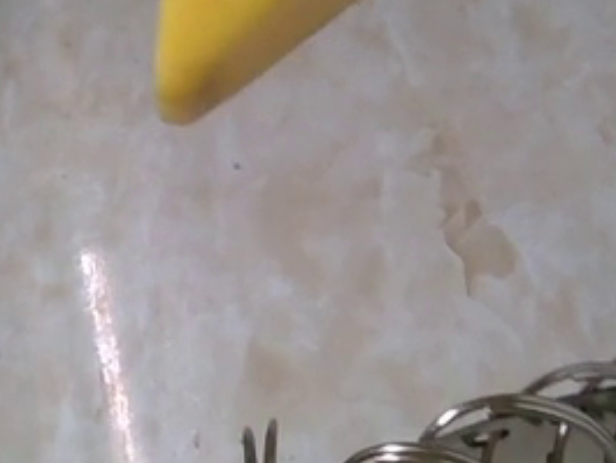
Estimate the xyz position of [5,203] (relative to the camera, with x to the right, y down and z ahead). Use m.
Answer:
(-0.165, -0.015, 0.491)

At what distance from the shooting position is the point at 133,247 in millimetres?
465

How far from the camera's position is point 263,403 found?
0.427 metres

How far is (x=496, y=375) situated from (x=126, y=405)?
0.174 meters

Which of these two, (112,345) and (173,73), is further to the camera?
(112,345)

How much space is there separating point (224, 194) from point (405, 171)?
0.092 meters

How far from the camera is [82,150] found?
19.27 inches

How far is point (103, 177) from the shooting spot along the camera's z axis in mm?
481

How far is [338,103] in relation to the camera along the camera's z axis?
1.519 ft

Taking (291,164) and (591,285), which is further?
(291,164)

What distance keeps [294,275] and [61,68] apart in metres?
0.187

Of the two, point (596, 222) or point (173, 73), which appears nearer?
point (173, 73)

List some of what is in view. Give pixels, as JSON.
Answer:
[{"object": "keyring", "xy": [607, 438]}]

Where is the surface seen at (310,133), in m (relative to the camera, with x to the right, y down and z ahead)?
(0.001, -0.049, 0.462)

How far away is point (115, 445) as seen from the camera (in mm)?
437

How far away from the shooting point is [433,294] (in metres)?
0.424

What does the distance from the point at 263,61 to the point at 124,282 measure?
0.389 m

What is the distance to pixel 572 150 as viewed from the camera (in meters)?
0.429
